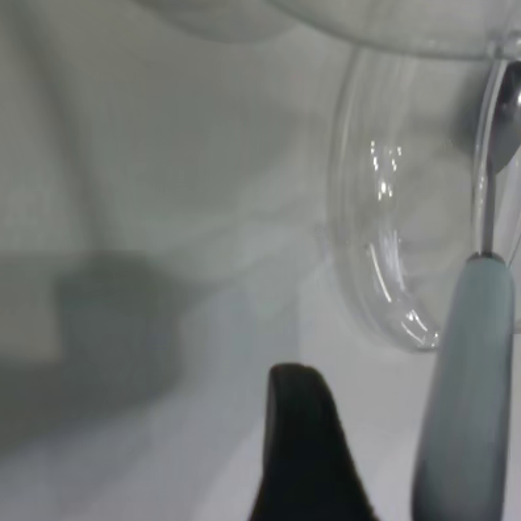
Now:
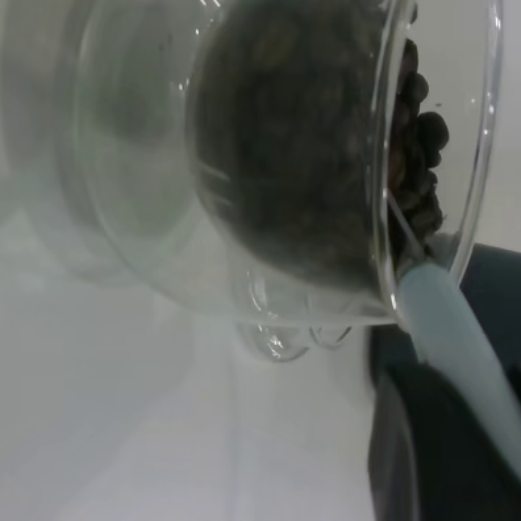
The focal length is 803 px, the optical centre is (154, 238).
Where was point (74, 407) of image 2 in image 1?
[147, 248]
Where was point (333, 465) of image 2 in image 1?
out of view
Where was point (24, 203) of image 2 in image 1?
out of view
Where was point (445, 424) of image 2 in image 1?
on the gripper
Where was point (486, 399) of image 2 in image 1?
on the gripper
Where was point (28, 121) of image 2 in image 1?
out of view
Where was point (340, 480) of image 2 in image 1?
out of view
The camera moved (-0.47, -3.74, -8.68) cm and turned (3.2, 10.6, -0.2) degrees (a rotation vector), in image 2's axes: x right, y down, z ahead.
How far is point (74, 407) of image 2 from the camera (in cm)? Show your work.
Same point in image 1: (147, 248)
Lens distortion: small
Corrected for the turn = (147, 248) rotated by (-3.2, -10.6, 0.2) degrees = (-4, 293)
Disparity in y = 293 - 407 = -114 px
Pixels from centre = 293 - 238 = 55 px
Depth = (focal length * move down - pixels from centre * move ahead) / disparity = (803 * (-3.74) - 55 * (-8.68)) / (-114) = (-3003.22 - (-477.4)) / (-114) = -2525.82 / (-114) = 22.2 cm
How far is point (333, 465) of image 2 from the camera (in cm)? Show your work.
Same point in image 1: out of view, so can't triangulate
Estimated depth ~ 40.7 cm
